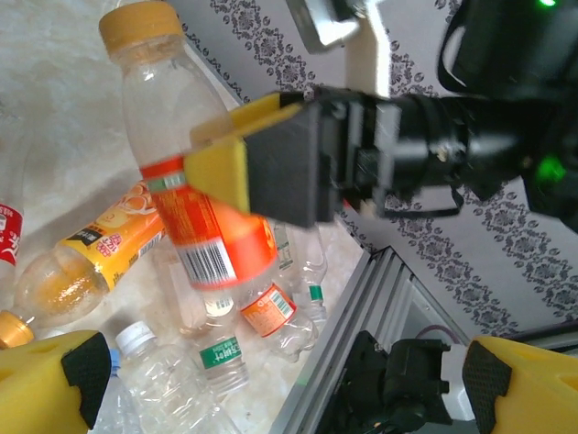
Prompt: Tell me the distance from the viewpoint to the spot at (58, 301).
Response: about 11.2 in

Prompt: Q: distance between the spot at (263, 65) and the spot at (58, 301)?
Response: about 20.5 in

Prompt: i need the depth for the spot at (220, 83)
Response: about 24.4 in

Prompt: distance the spot at (409, 13) and the spot at (220, 83)
Response: about 12.4 in

Prompt: depth from camera for the spot at (389, 406)
Response: about 16.0 in

Prompt: How far away does the spot at (263, 65) sit from the point where this was shot?
Response: about 25.7 in

